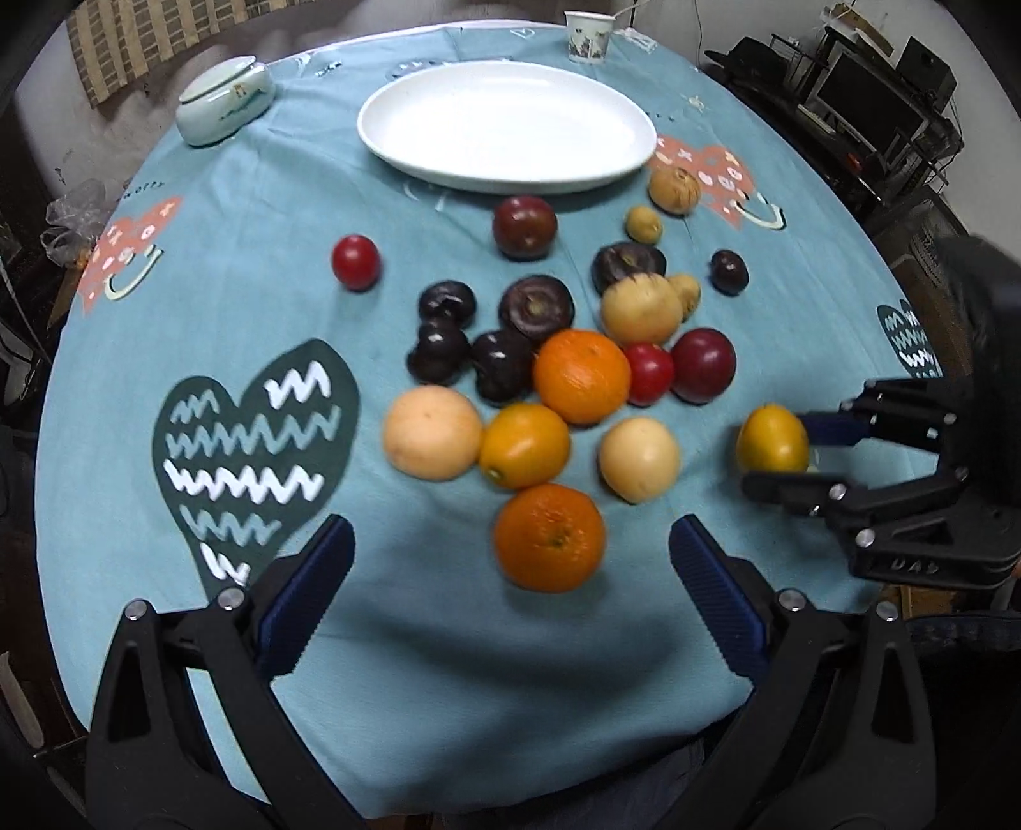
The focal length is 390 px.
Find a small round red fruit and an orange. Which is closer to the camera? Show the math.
Small round red fruit: pixel (356, 260), depth: about 19.9 cm
Orange: pixel (551, 531), depth: about 14.0 cm
Compare the depths: 14.0 < 19.9
Answer: orange
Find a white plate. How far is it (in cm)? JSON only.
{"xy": [480, 125], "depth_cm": 28.6}
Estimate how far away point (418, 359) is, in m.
0.182
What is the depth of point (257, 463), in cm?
17.0
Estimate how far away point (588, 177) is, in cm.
21.9
